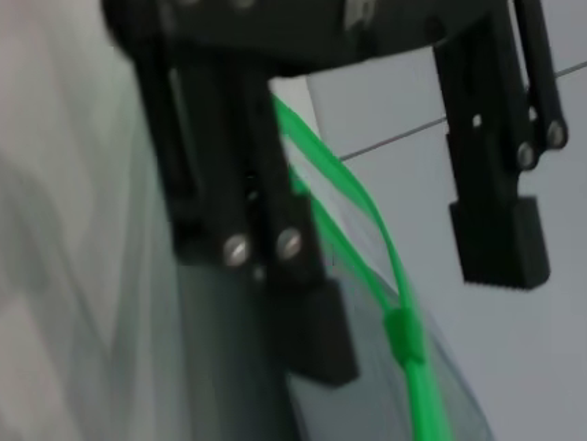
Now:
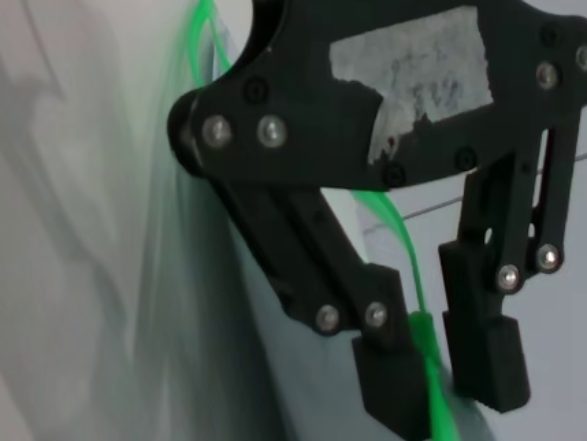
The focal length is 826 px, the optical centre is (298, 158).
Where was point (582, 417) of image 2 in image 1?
[553, 337]
